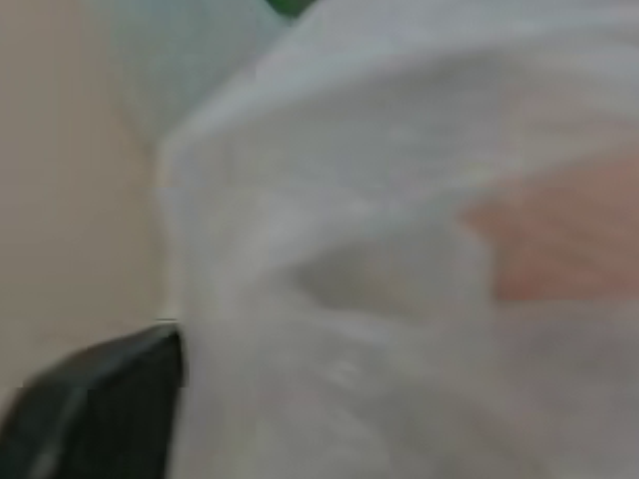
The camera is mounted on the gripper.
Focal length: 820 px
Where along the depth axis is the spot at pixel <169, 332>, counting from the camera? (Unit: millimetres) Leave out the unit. 99
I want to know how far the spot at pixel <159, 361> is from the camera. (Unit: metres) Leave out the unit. 0.092
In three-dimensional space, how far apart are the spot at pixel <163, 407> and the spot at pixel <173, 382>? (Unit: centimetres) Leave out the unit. 0.5
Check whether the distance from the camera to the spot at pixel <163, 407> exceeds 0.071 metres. yes
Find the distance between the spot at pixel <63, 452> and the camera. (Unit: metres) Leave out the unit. 0.068
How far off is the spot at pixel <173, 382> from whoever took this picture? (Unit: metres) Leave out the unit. 0.095
